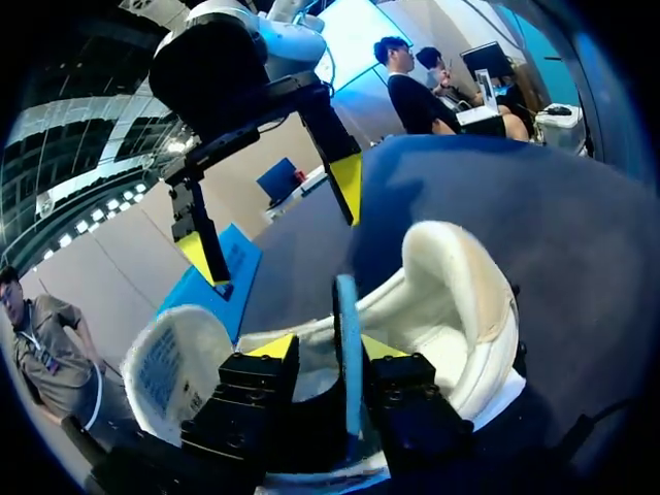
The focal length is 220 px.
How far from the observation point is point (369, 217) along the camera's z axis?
1.276 ft

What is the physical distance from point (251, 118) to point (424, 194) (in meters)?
0.29

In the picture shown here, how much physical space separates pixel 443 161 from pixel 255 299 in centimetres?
48.6

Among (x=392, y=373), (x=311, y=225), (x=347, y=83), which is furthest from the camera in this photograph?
(x=347, y=83)

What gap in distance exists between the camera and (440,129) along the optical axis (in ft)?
2.85

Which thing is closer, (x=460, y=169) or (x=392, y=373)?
(x=392, y=373)

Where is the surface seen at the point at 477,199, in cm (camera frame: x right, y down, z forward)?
(19.5, -6.9, 23.0)

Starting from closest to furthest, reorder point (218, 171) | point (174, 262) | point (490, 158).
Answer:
point (490, 158) < point (174, 262) < point (218, 171)

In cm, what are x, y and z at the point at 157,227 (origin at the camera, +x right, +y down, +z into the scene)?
(-186.0, -27.4, 183.2)

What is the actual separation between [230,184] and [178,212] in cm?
250.0

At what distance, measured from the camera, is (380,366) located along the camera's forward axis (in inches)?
2.96

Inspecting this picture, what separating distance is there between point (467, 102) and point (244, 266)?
1.86 metres

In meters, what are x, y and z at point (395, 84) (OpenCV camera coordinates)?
(0.372, -0.930, 0.897)

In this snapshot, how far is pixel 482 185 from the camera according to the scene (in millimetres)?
241

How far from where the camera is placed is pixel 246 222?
2.52 metres

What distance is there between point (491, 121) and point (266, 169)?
2.10 m

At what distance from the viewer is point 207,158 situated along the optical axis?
0.14 metres

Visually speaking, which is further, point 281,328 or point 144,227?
point 144,227

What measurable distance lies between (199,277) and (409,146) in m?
0.64

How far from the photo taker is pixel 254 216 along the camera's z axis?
2.48 meters

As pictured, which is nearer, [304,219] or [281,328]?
[281,328]

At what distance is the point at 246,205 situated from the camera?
241.2 centimetres

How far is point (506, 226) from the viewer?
0.564 ft
